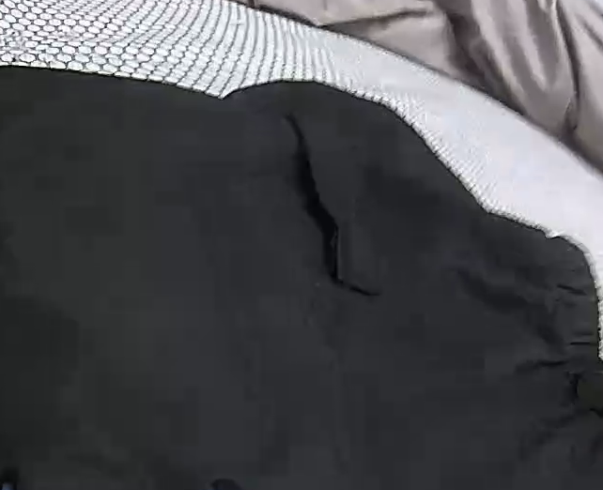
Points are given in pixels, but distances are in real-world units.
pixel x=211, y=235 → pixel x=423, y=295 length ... 95 mm
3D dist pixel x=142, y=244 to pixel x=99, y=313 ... 35 mm
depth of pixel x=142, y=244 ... 187 mm
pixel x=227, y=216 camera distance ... 217 mm
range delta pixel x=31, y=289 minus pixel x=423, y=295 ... -89 mm
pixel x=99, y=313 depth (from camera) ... 159 mm
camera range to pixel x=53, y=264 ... 164 mm
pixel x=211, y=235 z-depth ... 206 mm
